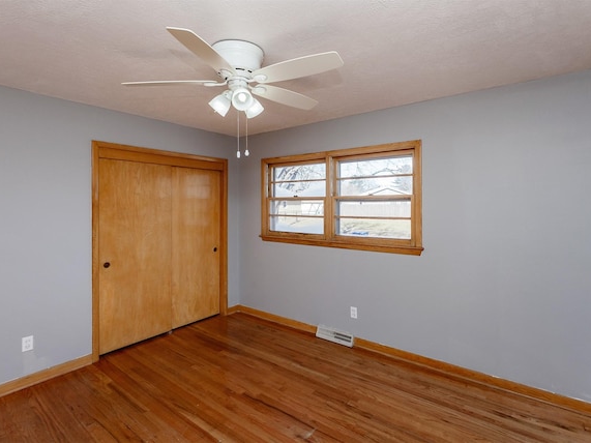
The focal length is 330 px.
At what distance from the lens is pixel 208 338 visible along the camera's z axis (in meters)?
3.62

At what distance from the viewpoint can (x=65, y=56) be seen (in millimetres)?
2039

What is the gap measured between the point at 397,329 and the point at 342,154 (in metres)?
1.88

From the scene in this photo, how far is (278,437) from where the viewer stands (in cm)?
210

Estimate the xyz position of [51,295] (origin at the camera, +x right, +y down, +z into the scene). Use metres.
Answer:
(-2.14, 0.65, 2.79)

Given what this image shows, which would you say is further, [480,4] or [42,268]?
[42,268]

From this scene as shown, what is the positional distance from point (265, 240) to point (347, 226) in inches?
45.5

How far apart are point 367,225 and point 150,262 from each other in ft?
7.97

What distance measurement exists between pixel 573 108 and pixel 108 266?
4.19 meters

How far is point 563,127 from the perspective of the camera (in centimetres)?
245

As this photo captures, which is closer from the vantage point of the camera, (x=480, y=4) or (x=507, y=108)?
(x=480, y=4)

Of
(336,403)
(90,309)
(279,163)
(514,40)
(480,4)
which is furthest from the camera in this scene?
(279,163)

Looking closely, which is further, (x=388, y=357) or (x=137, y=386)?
(x=388, y=357)

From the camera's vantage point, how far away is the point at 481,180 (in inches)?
109

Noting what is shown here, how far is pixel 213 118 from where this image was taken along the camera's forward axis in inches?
138

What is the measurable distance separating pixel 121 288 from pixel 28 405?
1.20 metres

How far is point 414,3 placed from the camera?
157 centimetres

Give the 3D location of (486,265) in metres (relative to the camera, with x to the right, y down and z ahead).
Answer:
(1.59, 0.37, 2.76)

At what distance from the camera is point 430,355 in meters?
3.05

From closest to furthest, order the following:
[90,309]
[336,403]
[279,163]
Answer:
[336,403]
[90,309]
[279,163]

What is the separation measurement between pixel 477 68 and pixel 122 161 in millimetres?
3252

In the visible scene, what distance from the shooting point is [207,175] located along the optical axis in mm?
4205

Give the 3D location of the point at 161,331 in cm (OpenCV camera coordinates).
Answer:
(-154, 127, 372)
